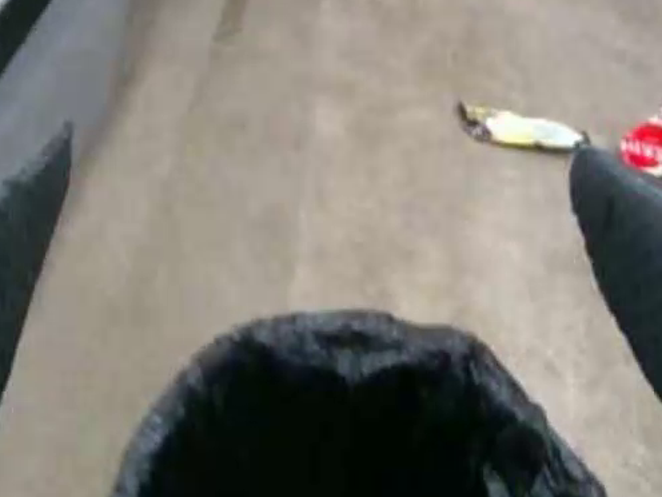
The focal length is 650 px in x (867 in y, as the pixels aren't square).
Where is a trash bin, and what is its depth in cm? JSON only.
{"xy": [351, 449], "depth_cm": 45.4}
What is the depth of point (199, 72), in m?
1.142
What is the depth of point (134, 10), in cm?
126.9
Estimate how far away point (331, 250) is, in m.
0.871
